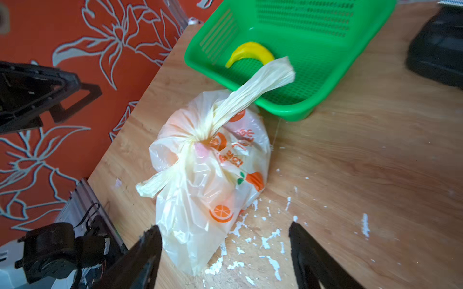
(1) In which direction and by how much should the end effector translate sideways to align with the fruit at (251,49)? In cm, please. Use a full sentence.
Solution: Seen from the wrist camera, the fruit at (251,49) is offset from the fingertips by 7.1 cm to the right.
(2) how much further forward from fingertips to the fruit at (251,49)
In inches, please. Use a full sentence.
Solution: The forward offset of the fruit at (251,49) from the gripper's fingertips along the gripper's pointing direction is 15.9 in.
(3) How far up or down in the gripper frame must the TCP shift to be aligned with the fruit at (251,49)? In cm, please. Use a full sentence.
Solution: The up/down offset of the fruit at (251,49) from the tool axis, in the end effector's frame, is 9.4 cm up.
